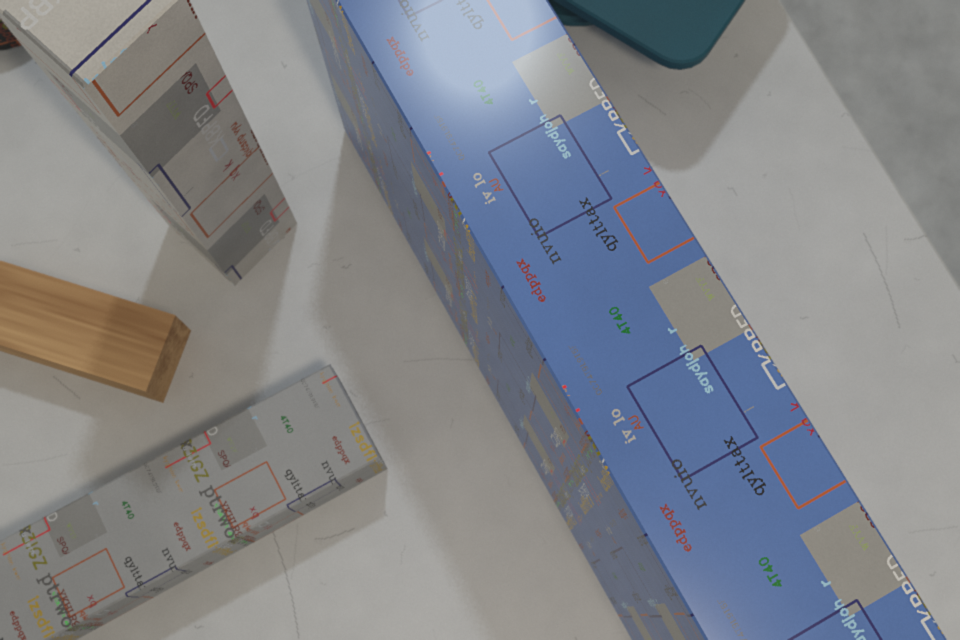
Seen from the camera, the surface at column 431, row 546 lies at a depth of 0.516 m.
The camera sees the surface at column 716, row 549 at a depth of 0.330 m.
The real-world distance between the surface at column 306, row 440 and the surface at column 422, row 62 is approximately 0.184 m.
